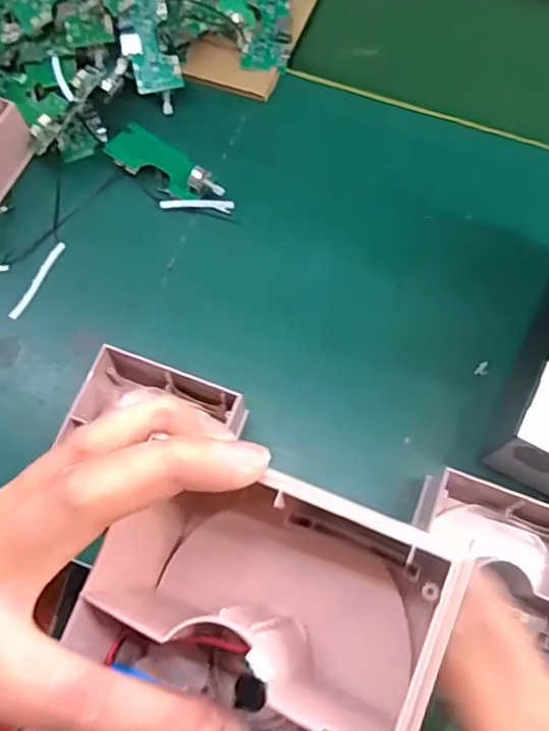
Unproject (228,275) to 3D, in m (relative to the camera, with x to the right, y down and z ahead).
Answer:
(-0.037, -0.073, 0.495)

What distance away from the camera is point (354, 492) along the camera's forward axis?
18.11 inches

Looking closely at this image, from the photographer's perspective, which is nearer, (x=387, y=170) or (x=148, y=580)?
(x=148, y=580)

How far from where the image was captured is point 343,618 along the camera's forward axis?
203 millimetres

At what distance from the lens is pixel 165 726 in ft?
0.555

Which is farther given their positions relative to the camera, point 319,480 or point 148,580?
point 319,480

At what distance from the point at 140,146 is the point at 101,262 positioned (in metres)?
0.103

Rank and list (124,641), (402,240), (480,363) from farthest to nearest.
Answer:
(402,240) > (480,363) > (124,641)

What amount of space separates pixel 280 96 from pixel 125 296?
21.9 centimetres

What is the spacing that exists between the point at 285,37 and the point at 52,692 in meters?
0.532

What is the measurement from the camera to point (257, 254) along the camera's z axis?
0.497m

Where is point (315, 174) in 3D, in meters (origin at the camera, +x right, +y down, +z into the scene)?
(0.034, -0.159, 0.508)

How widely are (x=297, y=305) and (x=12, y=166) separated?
10.10 inches

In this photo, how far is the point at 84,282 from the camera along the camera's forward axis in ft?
1.554

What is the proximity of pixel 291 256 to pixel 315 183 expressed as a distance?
0.065 m

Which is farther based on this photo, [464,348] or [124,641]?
[464,348]

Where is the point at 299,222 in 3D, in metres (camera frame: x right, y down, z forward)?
(0.021, -0.117, 0.498)

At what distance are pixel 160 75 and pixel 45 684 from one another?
1.545ft

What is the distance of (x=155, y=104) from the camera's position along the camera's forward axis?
0.516 meters

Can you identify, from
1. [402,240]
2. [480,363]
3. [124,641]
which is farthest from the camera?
[402,240]

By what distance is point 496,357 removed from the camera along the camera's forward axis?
0.443 meters

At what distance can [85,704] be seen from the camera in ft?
0.532

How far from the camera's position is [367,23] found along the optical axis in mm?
574
